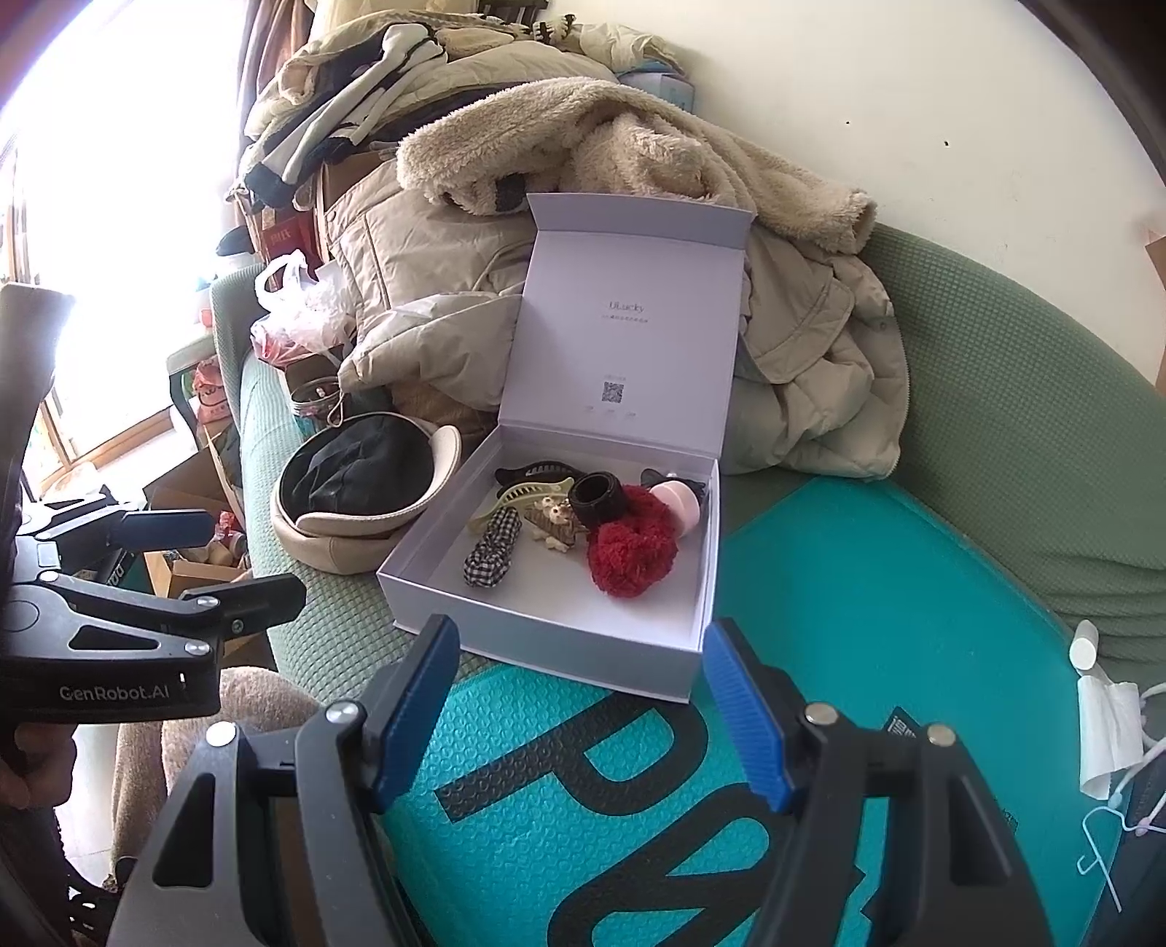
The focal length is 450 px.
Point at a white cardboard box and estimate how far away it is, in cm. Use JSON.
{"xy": [633, 284], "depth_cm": 41.5}
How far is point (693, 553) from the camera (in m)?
0.386
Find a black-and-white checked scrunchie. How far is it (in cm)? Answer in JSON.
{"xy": [487, 560], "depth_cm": 33.8}
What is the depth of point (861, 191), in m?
0.376
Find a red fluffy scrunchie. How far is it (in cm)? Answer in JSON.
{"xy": [629, 551], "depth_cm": 31.8}
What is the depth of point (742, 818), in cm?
21.4
